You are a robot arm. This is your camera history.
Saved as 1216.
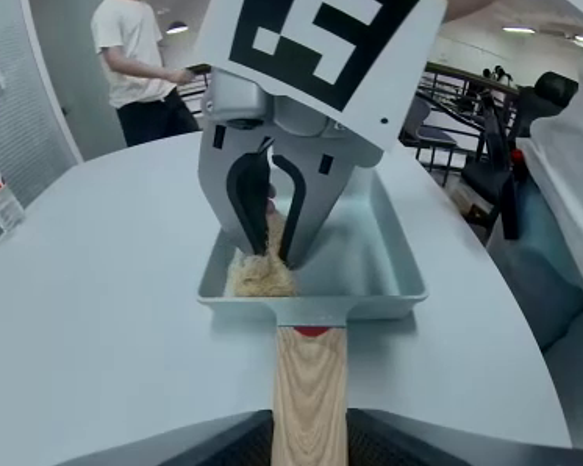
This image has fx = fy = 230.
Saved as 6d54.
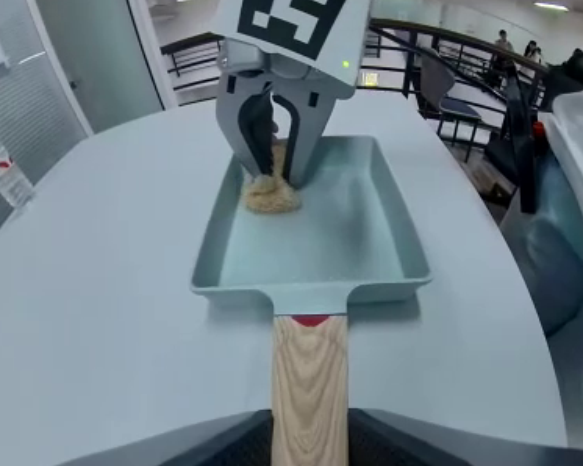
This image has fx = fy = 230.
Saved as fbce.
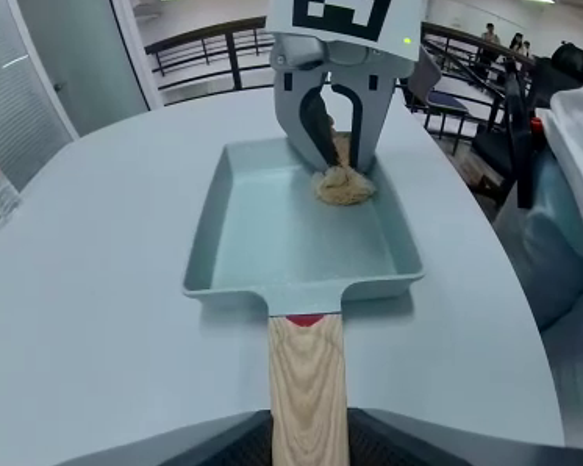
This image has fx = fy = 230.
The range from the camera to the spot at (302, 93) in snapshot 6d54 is 17 centimetres.
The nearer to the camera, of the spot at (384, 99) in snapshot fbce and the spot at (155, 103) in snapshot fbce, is the spot at (384, 99) in snapshot fbce.
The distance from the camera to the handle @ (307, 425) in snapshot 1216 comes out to 8 centimetres.
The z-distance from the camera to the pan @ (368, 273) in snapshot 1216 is 19 centimetres.
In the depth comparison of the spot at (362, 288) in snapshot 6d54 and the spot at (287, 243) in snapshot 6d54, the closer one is the spot at (362, 288) in snapshot 6d54.
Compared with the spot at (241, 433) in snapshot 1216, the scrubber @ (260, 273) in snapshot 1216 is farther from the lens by 11 centimetres.
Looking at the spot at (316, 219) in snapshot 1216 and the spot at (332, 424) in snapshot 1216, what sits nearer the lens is the spot at (332, 424) in snapshot 1216.
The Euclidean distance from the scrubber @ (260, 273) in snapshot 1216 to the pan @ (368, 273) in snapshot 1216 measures 9 centimetres.
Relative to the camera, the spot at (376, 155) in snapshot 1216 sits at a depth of 13 centimetres.
